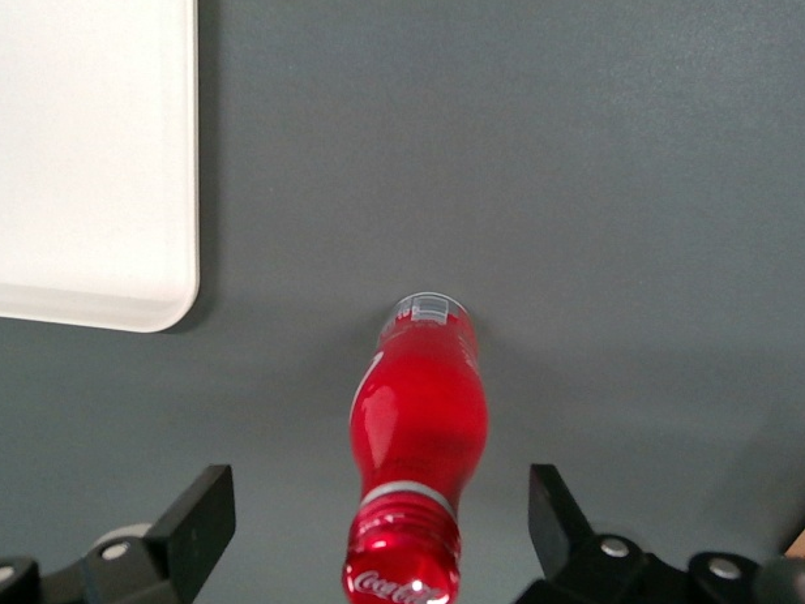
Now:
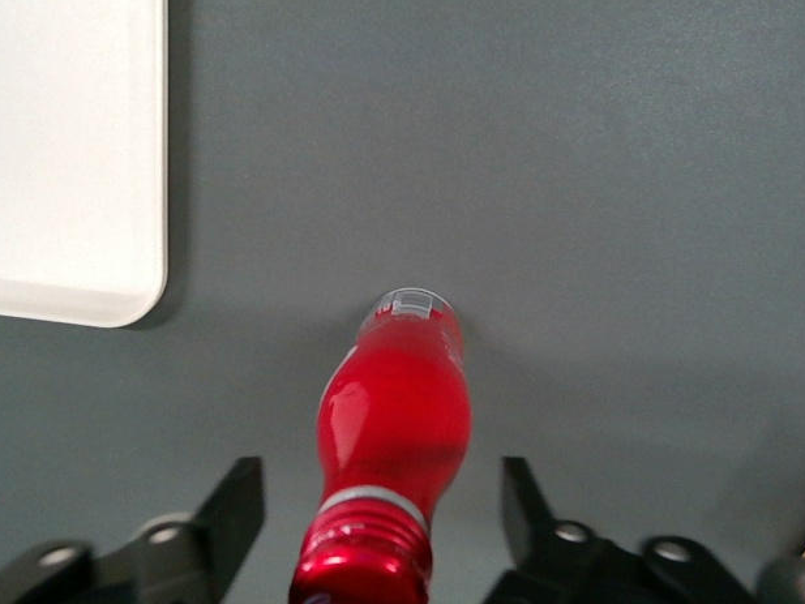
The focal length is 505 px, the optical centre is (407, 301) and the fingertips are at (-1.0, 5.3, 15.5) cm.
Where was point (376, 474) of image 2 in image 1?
[410, 471]
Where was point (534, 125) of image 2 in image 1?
[542, 139]
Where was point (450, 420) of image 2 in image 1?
[471, 421]
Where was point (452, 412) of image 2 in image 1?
[472, 413]
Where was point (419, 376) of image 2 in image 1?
[441, 380]
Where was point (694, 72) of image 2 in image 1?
[694, 87]
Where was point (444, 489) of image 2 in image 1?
[466, 482]
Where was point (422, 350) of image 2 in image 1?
[442, 355]
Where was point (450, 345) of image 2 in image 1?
[467, 349]
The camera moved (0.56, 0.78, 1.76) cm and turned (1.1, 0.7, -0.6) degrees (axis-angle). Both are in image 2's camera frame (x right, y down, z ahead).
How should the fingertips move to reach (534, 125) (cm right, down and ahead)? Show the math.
Match in image 1: (542, 139)
Lens distortion: small
Corrected for the turn = (542, 139) rotated by (-1.1, -0.7, 0.6) degrees = (536, 151)
Disparity in y = 151 - 125 = 26 px
Pixels from centre = 151 - 301 = -150 px
Depth = (focal length · move down - pixels from centre · move ahead) / disparity = (505 · 0.78 - (-150) · 1.76) / 26 = (393.9 - (-264)) / 26 = 657.9 / 26 = 25.3 cm
Right of the camera = (x - centre x) · depth / focal length = (534 - 407) · 25.3 / 505 = 6.4 cm
Down from the camera = (y - centre y) · depth / focal length = (125 - 301) · 25.3 / 505 = -8.8 cm
From the fingertips = (right, down, depth) - fingertips = (6.4, -8.8, 25.3) - (-1.0, 5.3, 15.5) = (7.4, -14.1, 9.8) cm
Between the fingers? no
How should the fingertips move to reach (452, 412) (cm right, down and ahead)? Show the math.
Match in image 1: (472, 413)
Lens distortion: small, but the point shifts too little to triangulate reliably
Depth ≈ 16.2 cm
Right of the camera = (x - centre x) · depth / focal length = (452 - 407) · 16.2 / 505 = 1.4 cm
Down from the camera = (y - centre y) · depth / focal length = (412 - 301) · 16.2 / 505 = 3.6 cm
From the fingertips = (right, down, depth) - fingertips = (1.4, 3.6, 16.2) - (-1.0, 5.3, 15.5) = (2.4, -1.7, 0.7) cm
Between the fingers? maybe
